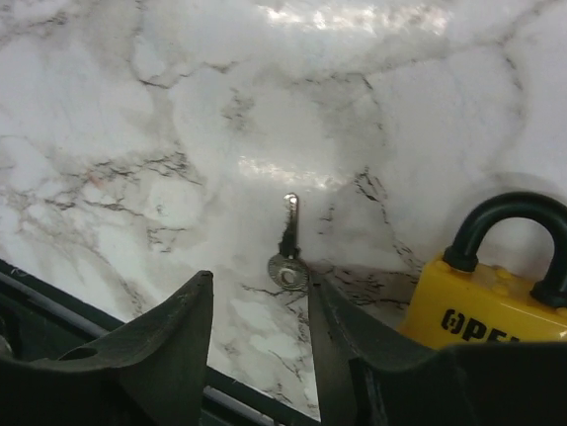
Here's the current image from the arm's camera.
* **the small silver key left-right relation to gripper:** right
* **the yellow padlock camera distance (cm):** 11.3
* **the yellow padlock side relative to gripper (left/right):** right
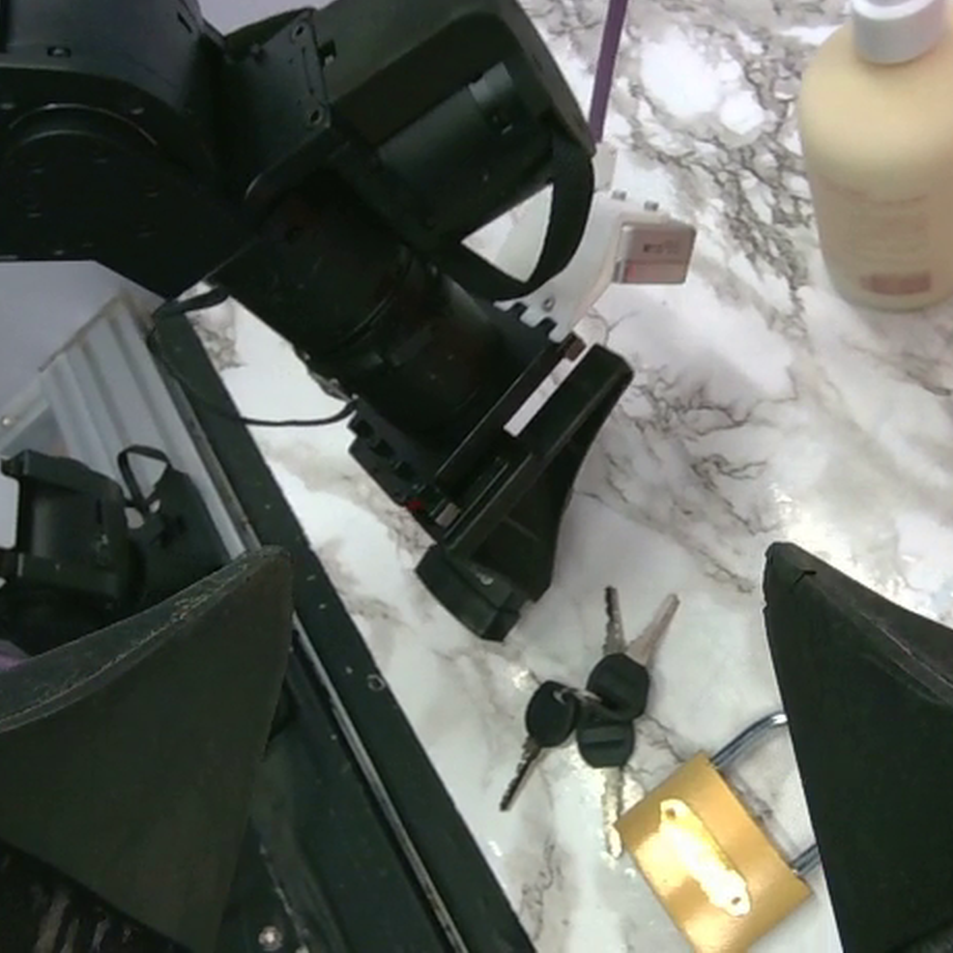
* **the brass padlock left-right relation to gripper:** right
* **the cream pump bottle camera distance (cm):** 28.3
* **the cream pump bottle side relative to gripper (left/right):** right
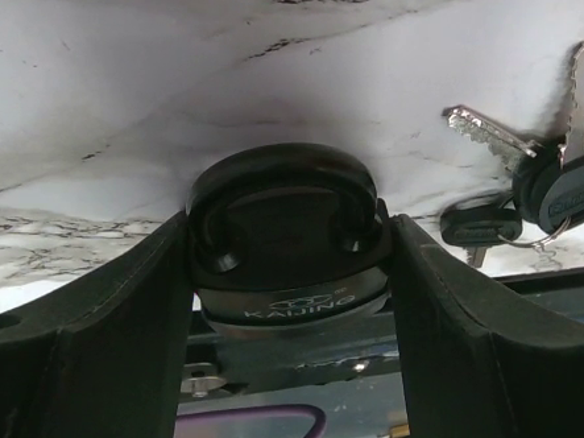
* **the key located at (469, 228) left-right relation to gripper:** right
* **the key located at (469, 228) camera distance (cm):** 17.1
